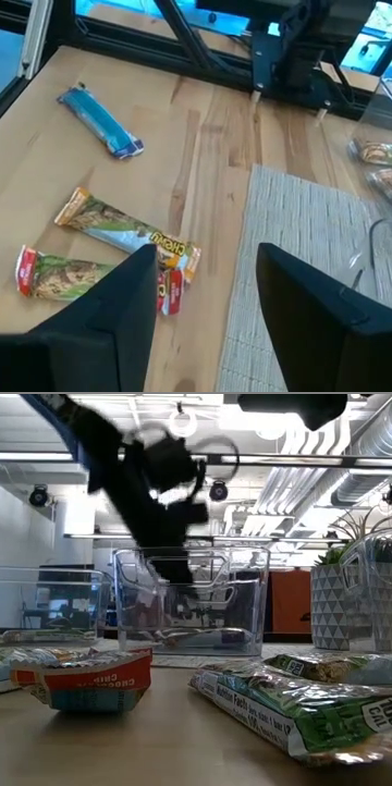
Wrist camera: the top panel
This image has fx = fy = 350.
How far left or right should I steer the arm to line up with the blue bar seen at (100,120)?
Left: 97 mm

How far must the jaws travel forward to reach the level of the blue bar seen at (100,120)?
323 mm

